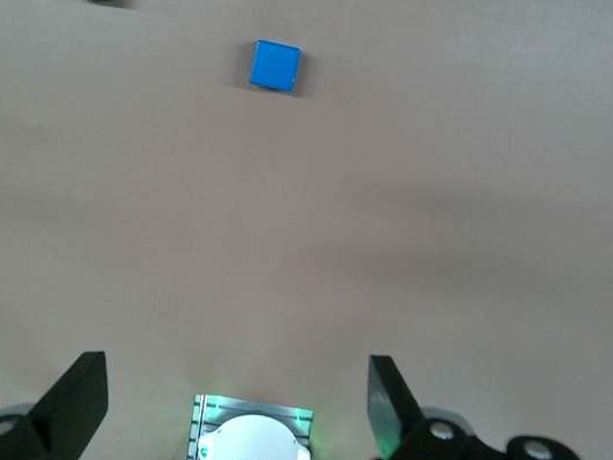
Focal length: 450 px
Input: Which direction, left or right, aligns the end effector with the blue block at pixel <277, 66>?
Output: I'd say right.
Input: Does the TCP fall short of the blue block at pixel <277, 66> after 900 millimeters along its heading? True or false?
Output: false
